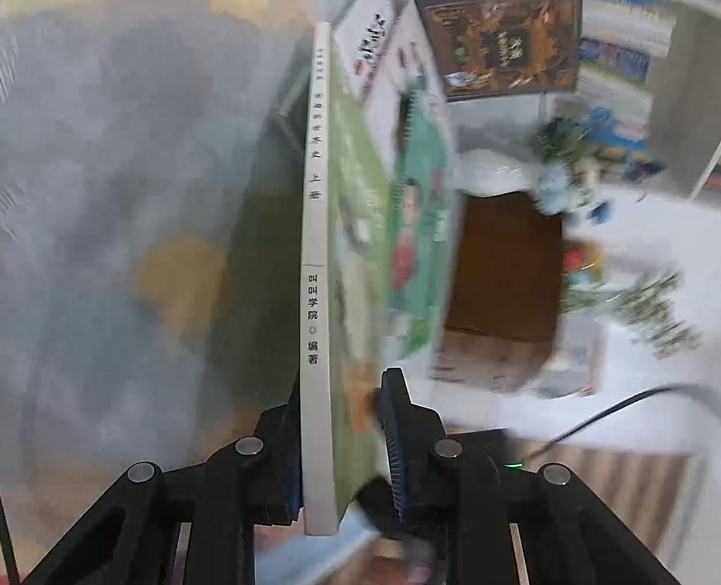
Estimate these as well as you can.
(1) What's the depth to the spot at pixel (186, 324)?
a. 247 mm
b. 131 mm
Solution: b.
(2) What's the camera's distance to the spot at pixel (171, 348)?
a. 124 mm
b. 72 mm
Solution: a.
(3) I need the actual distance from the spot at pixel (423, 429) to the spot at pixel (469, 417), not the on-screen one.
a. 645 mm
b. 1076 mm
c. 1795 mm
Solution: c.
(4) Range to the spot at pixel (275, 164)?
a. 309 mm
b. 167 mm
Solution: b.
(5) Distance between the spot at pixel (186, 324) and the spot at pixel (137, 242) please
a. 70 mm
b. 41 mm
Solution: b.
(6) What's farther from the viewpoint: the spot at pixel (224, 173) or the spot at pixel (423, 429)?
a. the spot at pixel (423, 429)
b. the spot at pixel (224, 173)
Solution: b.
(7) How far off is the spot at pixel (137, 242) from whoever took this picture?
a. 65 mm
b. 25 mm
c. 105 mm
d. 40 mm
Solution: c.
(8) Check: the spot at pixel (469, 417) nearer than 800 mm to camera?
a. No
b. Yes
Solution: a.
